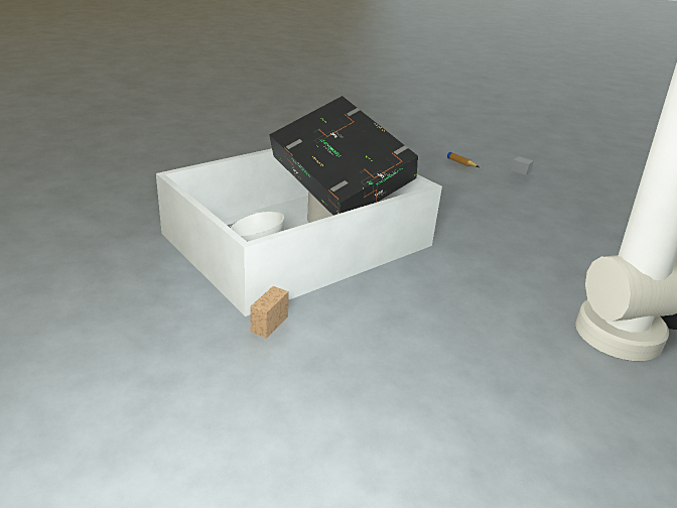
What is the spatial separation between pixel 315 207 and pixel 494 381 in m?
0.474

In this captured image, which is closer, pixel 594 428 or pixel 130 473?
pixel 130 473

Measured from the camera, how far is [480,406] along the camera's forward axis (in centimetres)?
76.2

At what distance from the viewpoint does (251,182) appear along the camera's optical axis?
1.145m

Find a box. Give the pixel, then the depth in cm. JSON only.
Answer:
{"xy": [269, 311], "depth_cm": 82.9}

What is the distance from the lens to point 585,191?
1.376 metres

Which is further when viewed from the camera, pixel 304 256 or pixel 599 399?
pixel 304 256

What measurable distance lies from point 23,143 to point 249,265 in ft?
2.952

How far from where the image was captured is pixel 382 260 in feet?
3.400

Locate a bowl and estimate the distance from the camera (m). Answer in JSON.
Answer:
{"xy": [259, 225], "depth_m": 0.956}

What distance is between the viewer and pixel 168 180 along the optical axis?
3.271ft

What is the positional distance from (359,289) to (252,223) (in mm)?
204

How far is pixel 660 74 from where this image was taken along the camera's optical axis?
2431 mm

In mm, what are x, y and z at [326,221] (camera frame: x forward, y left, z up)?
(909, 18, 50)

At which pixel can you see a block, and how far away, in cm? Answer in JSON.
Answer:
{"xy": [522, 165], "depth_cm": 143.2}

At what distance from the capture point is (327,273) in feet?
3.154

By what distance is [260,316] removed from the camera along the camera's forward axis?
83.1 cm

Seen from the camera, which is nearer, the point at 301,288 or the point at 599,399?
the point at 599,399

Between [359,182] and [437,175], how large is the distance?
0.466 meters

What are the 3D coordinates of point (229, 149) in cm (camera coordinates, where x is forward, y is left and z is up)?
(145.9, 27.1, 25.8)
